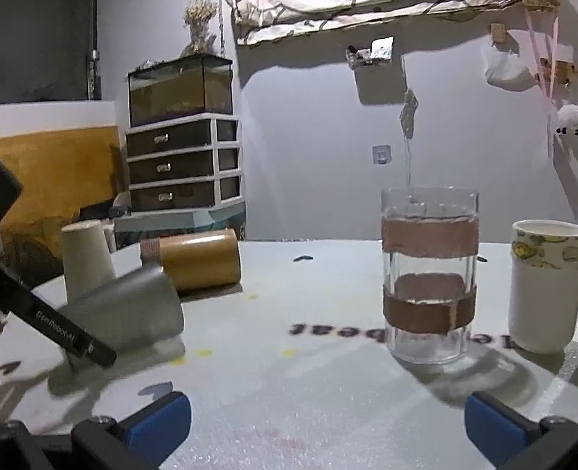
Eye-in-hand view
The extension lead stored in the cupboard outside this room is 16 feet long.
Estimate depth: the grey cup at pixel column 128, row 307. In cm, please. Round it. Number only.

34

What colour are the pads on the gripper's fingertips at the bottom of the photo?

The pads on the gripper's fingertips are blue.

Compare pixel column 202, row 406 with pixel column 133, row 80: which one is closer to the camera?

pixel column 202, row 406

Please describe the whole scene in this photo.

Several cups and a clear glass with two brownish bands rest on a pale tabletop that bears some dark lettering, and some of the cups lie on their sides. Behind them stand a drawer unit with a glass tank on top and a plain grey wall with various items hanging from it. Parts of a gripper are visible along the lower edge, and a dark robotic device enters from the left.

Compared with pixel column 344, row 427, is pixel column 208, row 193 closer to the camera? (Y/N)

N

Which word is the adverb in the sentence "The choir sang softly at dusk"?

The adverb in that sentence is "softly".

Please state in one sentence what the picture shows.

The picture shows a robot gripper's view of a pale table holding upright and overturned cups and a clear glass, with a drawer unit and a grey wall behind.

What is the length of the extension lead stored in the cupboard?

16 feet.

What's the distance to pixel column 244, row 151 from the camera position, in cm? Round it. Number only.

147

